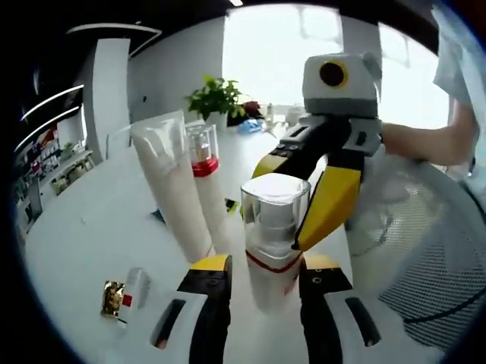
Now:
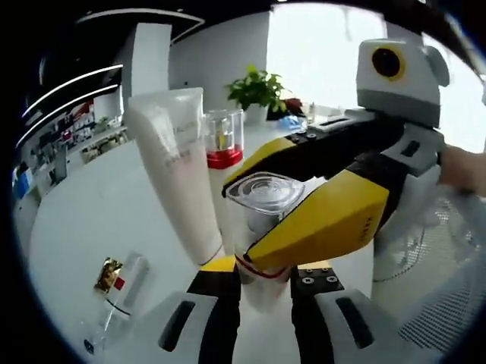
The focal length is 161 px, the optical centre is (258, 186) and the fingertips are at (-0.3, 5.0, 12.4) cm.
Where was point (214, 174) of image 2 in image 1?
[198, 181]
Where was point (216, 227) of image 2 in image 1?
[205, 228]
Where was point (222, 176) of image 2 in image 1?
[204, 182]
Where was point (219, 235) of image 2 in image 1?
[209, 235]
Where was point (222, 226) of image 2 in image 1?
[210, 226]
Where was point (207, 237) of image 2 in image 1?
[201, 238]
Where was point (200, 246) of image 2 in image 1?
[196, 246]
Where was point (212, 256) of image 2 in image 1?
[204, 255]
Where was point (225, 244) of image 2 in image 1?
[215, 243]
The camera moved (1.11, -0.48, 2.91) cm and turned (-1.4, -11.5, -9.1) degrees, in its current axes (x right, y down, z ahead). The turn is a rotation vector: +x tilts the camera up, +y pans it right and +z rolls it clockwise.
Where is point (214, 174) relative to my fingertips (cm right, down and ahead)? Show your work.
Match in image 1: (198, 181)
Lens distortion: small
With the camera's turn undone = (198, 181) rotated by (1.4, 11.5, 9.1) degrees = (234, 171)
Parallax in x = 234 - 214 = 20 px
Pixels from centre = 234 - 258 = -24 px
Depth = (focal length * move right - pixels from centre * move ahead) / parallax = (161 * 1.11 - (-24) * 2.91) / 20 = (178.71 - (-69.84)) / 20 = 248.55 / 20 = 12.4 cm
Right of the camera = (x - centre x) * depth / focal length = (214 - 258) * 12.4 / 161 = -3.4 cm
Down from the camera = (y - centre y) * depth / focal length = (174 - 186) * 12.4 / 161 = -0.9 cm
Offset = (right, down, depth) - fingertips = (-3.4, -0.9, 12.4) - (-0.3, 5.0, 12.4) = (-3.1, -5.9, 0.0) cm
Between the fingers? no
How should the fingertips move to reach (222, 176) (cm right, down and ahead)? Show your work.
Match in image 1: (204, 182)
Lens distortion: small
With the camera's turn undone = (204, 182) rotated by (1.4, 11.5, 9.1) degrees = (239, 173)
Parallax in x = 239 - 222 = 17 px
Pixels from centre = 239 - 258 = -19 px
Depth = (focal length * move right - pixels from centre * move ahead) / parallax = (161 * 1.11 - (-19) * 2.91) / 17 = (178.71 - (-55.29)) / 17 = 234 / 17 = 13.8 cm
Right of the camera = (x - centre x) * depth / focal length = (222 - 258) * 13.8 / 161 = -3.1 cm
Down from the camera = (y - centre y) * depth / focal length = (176 - 186) * 13.8 / 161 = -0.9 cm
Offset = (right, down, depth) - fingertips = (-3.1, -0.9, 13.8) - (-0.3, 5.0, 12.4) = (-2.8, -5.9, 1.4) cm
Between the fingers? no
